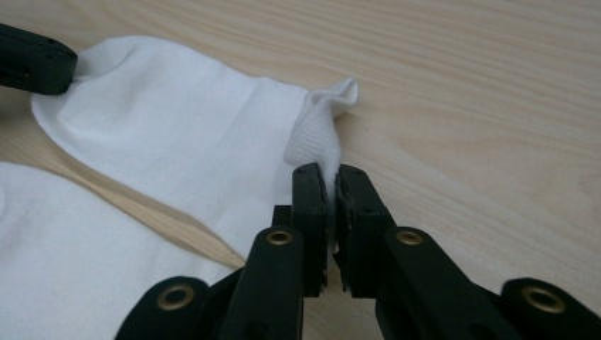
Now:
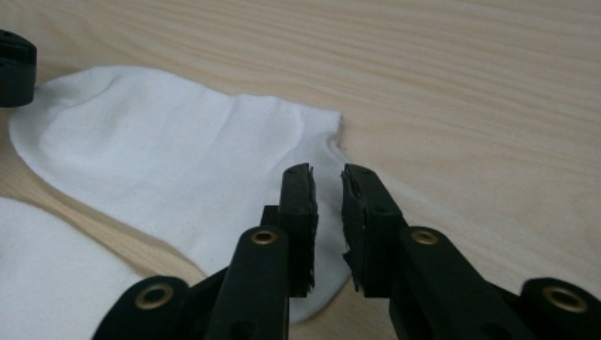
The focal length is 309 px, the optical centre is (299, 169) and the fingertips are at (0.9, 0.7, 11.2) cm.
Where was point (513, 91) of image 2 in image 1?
[526, 80]
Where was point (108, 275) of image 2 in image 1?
[137, 243]
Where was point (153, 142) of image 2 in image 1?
[174, 118]
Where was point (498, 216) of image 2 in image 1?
[512, 194]
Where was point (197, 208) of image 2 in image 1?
[222, 184]
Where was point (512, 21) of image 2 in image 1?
[524, 15]
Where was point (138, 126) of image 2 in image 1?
[158, 102]
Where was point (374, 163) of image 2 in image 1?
[395, 143]
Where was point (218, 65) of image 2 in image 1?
[238, 45]
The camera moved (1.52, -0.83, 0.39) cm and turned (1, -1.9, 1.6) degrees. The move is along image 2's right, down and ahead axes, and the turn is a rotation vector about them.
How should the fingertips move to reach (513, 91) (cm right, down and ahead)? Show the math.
Match in image 1: (526, 80)
Lens distortion: small
Without the rotation = (526, 80) rotated by (-1, 1.9, -1.6) degrees = (538, 77)
Parallax in x = 538 - 513 = 25 px
Pixels from centre = 538 - 299 = 239 px
Depth = (focal length × move right - pixels from centre × move ahead) / parallax = (309 × 1.52 - 239 × 0.39) / 25 = (469.68 - 93.21) / 25 = 376.47 / 25 = 15.1 cm
Right of the camera ≈ 10.6 cm
Down from the camera ≈ -3.9 cm
Offset = (right, down, depth) - fingertips = (10.6, -3.9, 15.1) - (0.9, 0.7, 11.2) = (9.7, -4.6, 3.9) cm
Would the fingertips close on that exact spot? no
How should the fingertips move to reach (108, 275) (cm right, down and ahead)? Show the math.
Match in image 1: (137, 243)
Lens distortion: small
Without the rotation = (137, 243) rotated by (-1, 1.9, -1.6) degrees = (151, 252)
Parallax in x = 151 - 108 = 43 px
Pixels from centre = 151 - 299 = -148 px
Depth = (focal length × move right - pixels from centre × move ahead) / parallax = (309 × 1.52 - (-148) × 0.39) / 43 = (469.68 - (-57.72)) / 43 = 527.4 / 43 = 12.3 cm
Right of the camera = (x - centre x) × depth / focal length = (108 - 299) × 12.3 / 309 = -7.6 cm
Down from the camera = (y - centre y) × depth / focal length = (275 - 169) × 12.3 / 309 = 4.2 cm
Offset = (right, down, depth) - fingertips = (-7.6, 4.2, 12.3) - (0.9, 0.7, 11.2) = (-8.5, 3.5, 1.1) cm
Would the fingertips close on that exact spot? no
